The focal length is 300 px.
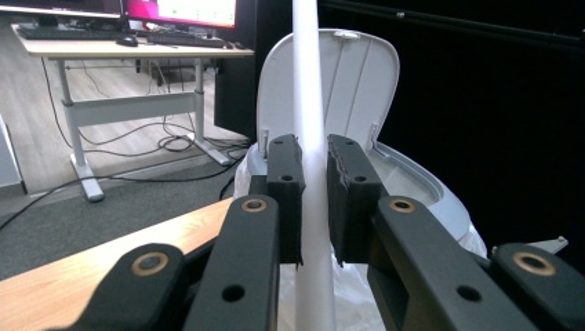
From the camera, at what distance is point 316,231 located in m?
0.098

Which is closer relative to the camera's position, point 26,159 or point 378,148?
point 378,148

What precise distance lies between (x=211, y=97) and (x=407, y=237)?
2960 mm

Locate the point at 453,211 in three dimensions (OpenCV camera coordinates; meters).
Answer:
(0.140, 0.040, 0.261)

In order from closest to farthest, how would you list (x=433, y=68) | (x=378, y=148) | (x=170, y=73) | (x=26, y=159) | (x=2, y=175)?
(x=378, y=148), (x=433, y=68), (x=2, y=175), (x=26, y=159), (x=170, y=73)

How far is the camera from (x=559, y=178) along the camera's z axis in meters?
0.908

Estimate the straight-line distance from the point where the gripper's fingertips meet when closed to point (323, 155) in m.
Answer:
0.006

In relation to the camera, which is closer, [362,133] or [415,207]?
[415,207]

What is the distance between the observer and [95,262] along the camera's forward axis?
0.453m

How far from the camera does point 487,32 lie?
3.039ft

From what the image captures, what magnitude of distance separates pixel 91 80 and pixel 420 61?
313.8cm

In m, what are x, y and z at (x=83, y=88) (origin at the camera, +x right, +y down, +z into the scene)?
(-1.921, -0.706, 2.729)

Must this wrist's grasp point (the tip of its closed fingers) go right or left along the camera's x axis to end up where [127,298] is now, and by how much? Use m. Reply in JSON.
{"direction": "left", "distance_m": 0.038}

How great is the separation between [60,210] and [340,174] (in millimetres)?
1740

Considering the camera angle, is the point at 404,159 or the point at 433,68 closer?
the point at 404,159

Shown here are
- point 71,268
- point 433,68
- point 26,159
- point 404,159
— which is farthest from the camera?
point 26,159

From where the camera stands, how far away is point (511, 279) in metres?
0.056

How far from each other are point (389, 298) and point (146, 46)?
164.6 cm

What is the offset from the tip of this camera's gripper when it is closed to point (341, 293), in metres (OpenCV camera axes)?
(0.022, 0.081, 0.082)

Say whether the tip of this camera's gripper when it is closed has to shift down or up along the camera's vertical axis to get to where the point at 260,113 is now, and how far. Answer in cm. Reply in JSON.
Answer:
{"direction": "up", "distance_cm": 5.2}

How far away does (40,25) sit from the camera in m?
1.363

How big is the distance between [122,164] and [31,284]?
1.570 metres

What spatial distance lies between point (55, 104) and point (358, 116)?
2.865m

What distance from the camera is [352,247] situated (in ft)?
0.286

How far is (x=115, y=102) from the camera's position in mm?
1685

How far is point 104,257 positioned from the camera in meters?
0.465

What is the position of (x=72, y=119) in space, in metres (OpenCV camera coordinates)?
(-1.149, -0.242, 1.550)
